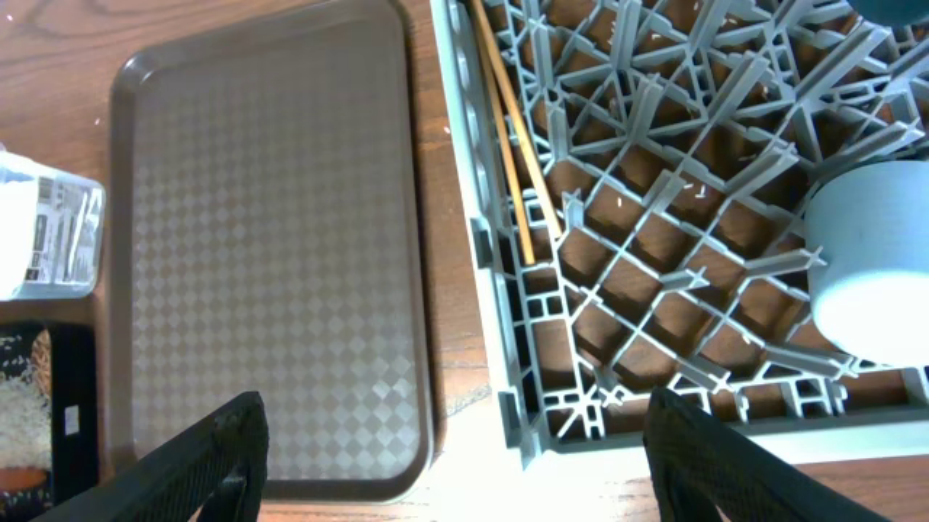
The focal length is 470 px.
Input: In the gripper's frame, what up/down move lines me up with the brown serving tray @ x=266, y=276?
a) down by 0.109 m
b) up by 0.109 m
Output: a) down by 0.109 m
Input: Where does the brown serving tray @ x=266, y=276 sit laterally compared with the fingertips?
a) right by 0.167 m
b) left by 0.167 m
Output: b) left by 0.167 m
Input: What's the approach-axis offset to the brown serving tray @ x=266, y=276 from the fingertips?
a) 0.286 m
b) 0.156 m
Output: a) 0.286 m
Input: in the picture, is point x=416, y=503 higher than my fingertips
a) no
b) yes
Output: a) no
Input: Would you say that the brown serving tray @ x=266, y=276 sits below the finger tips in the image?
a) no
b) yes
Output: a) no
